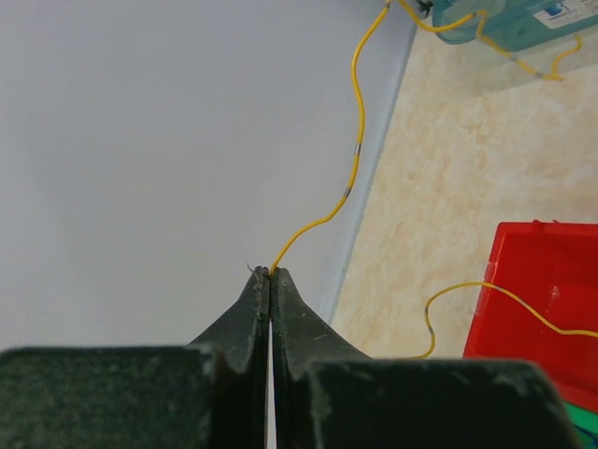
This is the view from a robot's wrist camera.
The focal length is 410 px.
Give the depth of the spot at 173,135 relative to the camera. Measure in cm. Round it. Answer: 52 centimeters, roughly.
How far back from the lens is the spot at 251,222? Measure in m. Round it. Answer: Depth: 0.58 meters.
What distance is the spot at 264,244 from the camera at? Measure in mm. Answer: Close to 590 millimeters.
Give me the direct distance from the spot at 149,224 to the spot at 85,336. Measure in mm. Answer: About 157 millimeters.
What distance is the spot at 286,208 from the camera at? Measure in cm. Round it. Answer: Somewhere near 60 centimeters.
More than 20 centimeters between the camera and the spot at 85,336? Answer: Yes
